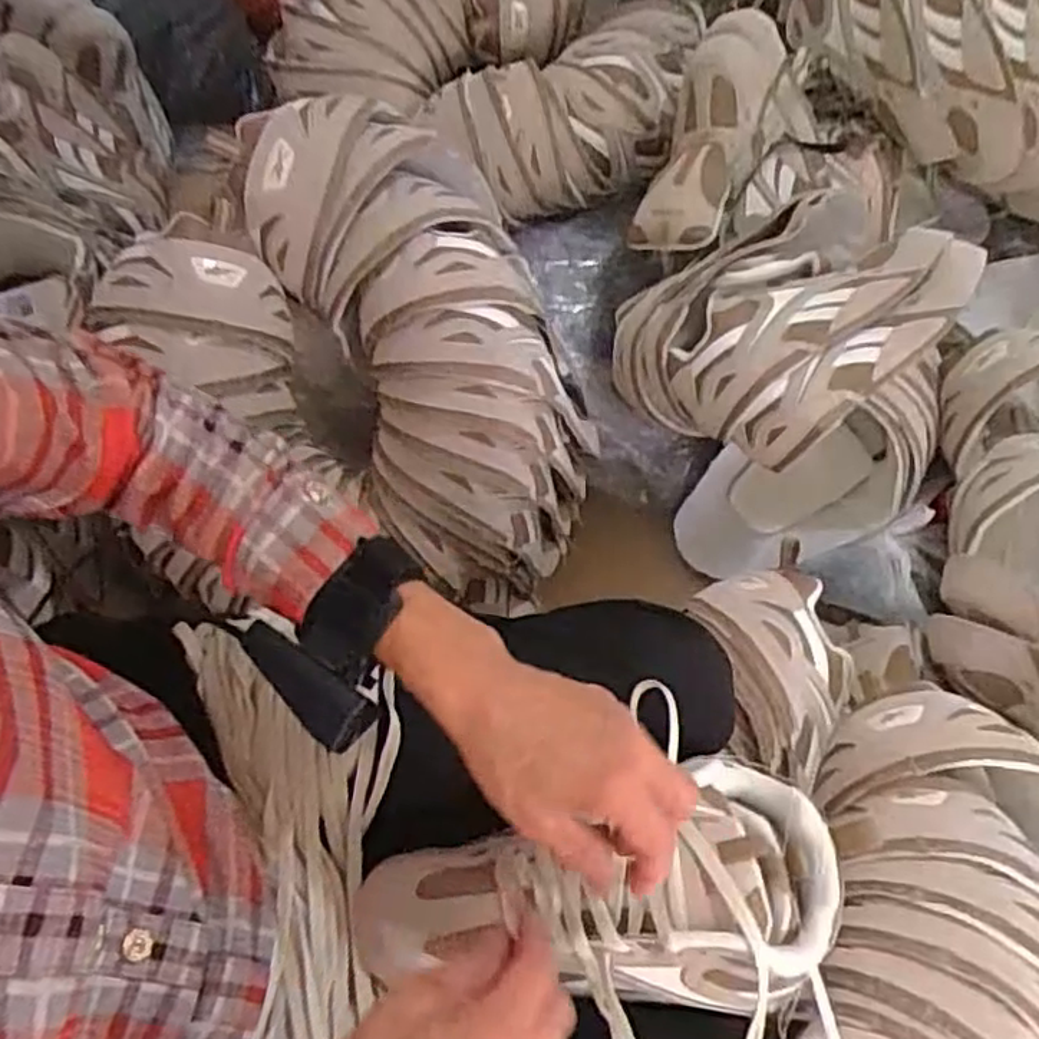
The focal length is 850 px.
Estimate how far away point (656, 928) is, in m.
0.422
